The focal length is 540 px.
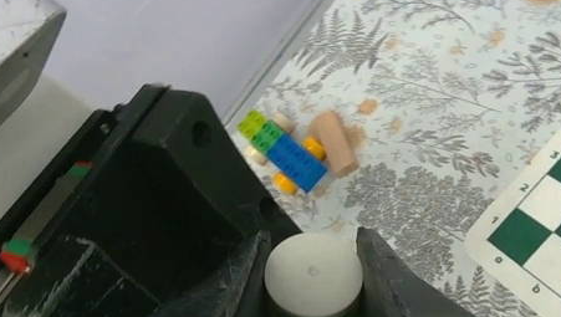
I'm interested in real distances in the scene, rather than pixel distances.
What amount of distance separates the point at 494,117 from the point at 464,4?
0.486 feet

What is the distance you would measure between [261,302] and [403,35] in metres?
0.526

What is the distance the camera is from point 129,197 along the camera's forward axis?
142mm

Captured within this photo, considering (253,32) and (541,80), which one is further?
(253,32)

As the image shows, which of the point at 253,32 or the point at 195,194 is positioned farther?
the point at 253,32

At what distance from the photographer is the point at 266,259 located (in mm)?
123

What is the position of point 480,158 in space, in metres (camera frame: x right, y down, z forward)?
(0.181, 0.000, 0.474)

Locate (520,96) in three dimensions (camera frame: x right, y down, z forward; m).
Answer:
(0.220, -0.057, 0.479)

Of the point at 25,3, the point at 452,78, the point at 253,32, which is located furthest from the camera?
the point at 253,32

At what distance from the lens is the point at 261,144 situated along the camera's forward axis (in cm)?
57.1

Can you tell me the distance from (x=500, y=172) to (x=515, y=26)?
0.515 ft

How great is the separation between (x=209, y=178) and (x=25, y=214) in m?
0.045

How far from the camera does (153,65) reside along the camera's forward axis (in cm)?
68.7

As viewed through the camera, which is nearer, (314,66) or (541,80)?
(541,80)

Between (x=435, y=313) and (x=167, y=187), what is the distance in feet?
0.282

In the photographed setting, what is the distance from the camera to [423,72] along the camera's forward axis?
0.555 meters

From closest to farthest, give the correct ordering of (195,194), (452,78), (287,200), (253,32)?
(195,194)
(452,78)
(287,200)
(253,32)

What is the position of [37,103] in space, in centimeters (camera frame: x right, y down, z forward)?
(-5.8, -1.3, 13.4)

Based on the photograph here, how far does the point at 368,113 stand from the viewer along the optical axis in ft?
1.871

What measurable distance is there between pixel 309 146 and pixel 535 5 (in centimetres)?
26.3

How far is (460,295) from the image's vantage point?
0.429m

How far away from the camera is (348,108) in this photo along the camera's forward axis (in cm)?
58.9

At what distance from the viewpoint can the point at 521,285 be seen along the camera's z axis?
0.406 m
